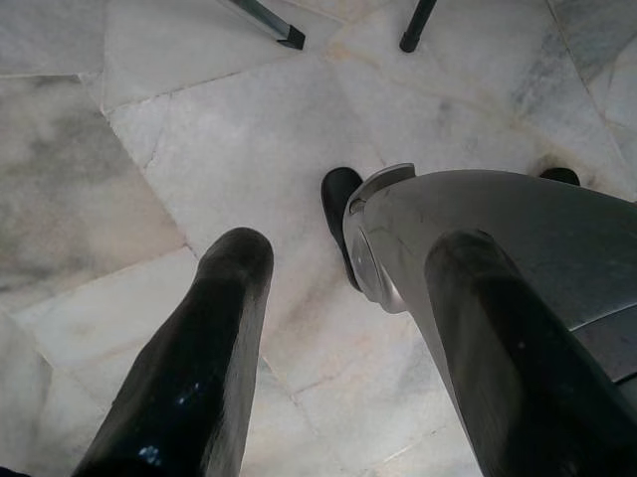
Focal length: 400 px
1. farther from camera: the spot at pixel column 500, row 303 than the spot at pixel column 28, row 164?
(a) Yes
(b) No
(b)
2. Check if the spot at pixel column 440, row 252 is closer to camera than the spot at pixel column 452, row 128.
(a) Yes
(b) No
(a)
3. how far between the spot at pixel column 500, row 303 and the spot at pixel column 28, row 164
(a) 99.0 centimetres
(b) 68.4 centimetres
(b)
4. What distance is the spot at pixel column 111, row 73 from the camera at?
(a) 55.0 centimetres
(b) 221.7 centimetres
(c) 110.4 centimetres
(a)
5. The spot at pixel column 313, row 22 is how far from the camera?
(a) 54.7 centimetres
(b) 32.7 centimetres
(a)
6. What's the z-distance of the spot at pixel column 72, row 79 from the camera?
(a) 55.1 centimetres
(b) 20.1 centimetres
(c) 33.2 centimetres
(a)
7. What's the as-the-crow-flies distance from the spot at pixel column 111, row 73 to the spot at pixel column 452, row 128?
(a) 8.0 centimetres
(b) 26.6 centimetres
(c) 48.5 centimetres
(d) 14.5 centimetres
(c)
